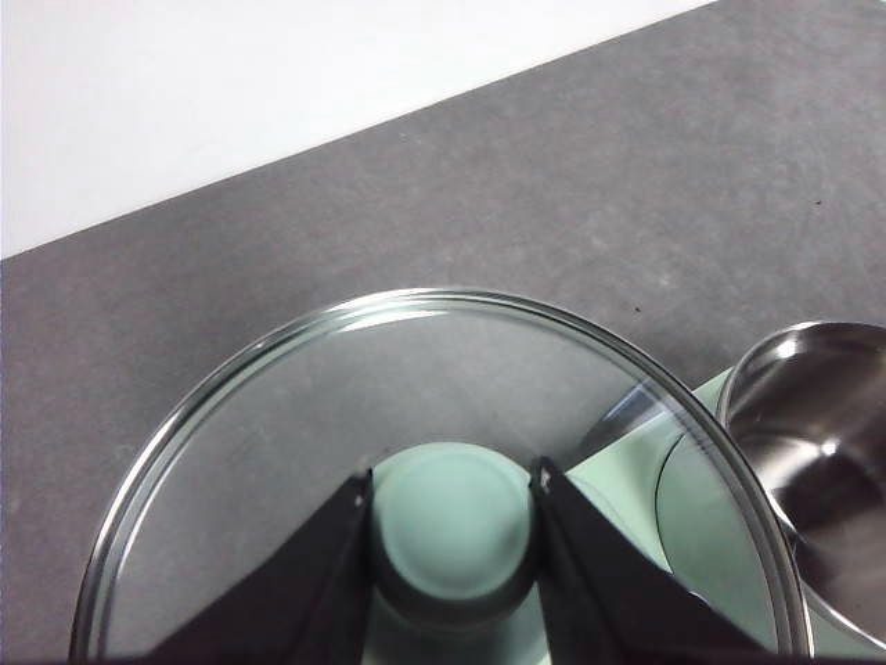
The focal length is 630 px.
Operator: I'm wondering whether the mint-green knob is less wide than 60 millimeters. Return a boolean.
Robot: true
Operator: Is the mint-green knob nearer the camera than the lid at (183, 522), or is it the reverse? Reply in plain English.
Robot: Measured from the camera, the closer of the mint-green knob and the lid at (183, 522) is the mint-green knob.
